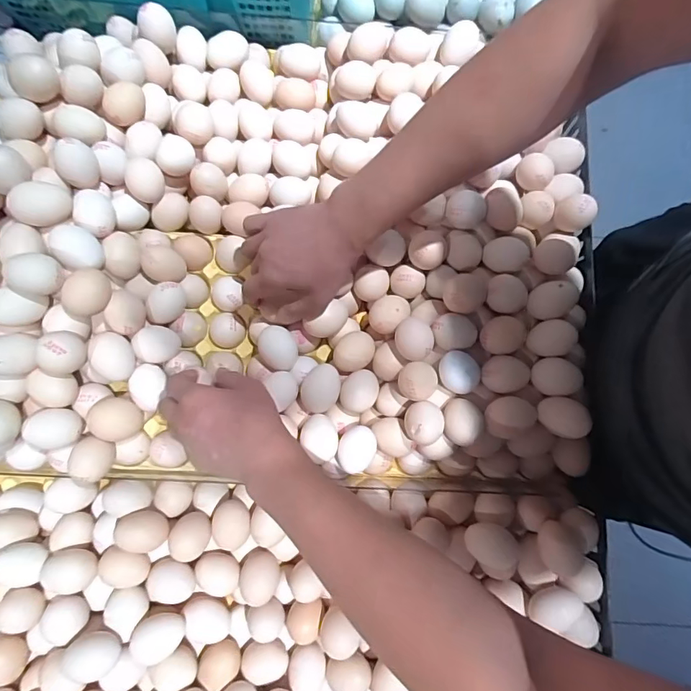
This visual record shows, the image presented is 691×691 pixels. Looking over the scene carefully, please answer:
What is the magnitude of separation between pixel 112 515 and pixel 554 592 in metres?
0.478

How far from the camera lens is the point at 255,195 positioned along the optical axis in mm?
563

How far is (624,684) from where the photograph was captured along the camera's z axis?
0.225 metres

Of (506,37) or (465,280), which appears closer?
(506,37)

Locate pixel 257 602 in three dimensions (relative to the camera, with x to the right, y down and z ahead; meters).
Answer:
(-0.094, 0.274, 0.471)

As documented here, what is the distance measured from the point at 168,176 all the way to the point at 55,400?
29.2cm

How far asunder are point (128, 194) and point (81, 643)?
0.486 m

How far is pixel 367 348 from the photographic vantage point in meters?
0.515

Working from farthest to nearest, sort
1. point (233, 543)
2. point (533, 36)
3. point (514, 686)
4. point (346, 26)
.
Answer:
point (346, 26), point (233, 543), point (533, 36), point (514, 686)

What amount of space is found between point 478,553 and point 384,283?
0.314m

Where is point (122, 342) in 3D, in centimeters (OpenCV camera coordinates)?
(-25.0, -0.3, 49.5)

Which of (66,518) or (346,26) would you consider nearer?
(66,518)

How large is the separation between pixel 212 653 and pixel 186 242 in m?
0.469

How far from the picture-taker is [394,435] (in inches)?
19.71

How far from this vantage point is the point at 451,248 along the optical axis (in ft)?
1.748

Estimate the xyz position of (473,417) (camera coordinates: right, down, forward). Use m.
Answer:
(0.138, 0.077, 0.477)

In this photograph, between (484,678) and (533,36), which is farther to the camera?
(533,36)

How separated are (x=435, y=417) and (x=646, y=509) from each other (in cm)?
24.1

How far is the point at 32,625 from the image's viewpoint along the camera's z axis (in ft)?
1.516

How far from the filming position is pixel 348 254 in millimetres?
425

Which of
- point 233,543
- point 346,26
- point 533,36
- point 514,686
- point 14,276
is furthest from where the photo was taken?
point 346,26

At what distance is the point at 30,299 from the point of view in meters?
0.457

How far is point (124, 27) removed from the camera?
0.596m
